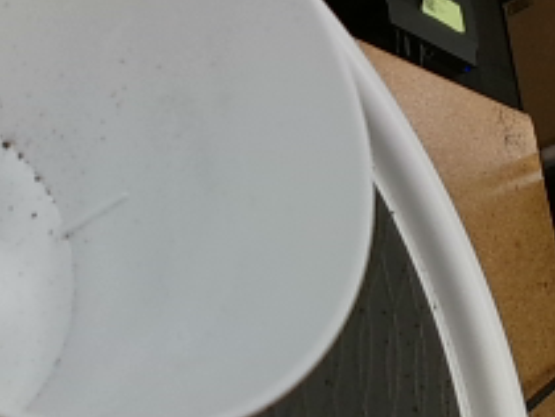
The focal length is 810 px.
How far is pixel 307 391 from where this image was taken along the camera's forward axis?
191 mm

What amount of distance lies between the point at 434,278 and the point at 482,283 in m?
0.016

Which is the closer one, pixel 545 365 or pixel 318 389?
pixel 318 389

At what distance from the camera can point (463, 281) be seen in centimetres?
23.3

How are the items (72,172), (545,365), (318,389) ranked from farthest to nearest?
(545,365), (318,389), (72,172)

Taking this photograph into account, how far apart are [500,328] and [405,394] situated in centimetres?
4.3

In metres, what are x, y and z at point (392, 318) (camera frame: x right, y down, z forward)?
(0.031, 0.029, 0.217)

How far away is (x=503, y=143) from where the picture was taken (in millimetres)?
669

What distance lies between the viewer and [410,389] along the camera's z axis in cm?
21.1

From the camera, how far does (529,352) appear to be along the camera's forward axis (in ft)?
1.951

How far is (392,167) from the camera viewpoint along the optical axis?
0.233m

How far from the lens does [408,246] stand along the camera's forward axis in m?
0.232

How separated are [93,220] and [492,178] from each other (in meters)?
0.516

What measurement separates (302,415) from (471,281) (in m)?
0.074

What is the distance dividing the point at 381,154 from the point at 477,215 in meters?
0.393

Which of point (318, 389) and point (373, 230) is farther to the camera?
point (373, 230)

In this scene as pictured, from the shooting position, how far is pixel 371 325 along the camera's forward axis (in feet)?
0.694

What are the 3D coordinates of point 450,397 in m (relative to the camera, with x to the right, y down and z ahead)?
(0.046, 0.050, 0.217)

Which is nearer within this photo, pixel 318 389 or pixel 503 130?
pixel 318 389

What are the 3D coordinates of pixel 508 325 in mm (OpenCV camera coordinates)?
(165, 84, 586)

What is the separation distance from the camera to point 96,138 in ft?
0.541

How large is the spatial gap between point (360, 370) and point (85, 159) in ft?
0.288

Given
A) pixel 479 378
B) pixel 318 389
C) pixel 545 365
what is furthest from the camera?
pixel 545 365
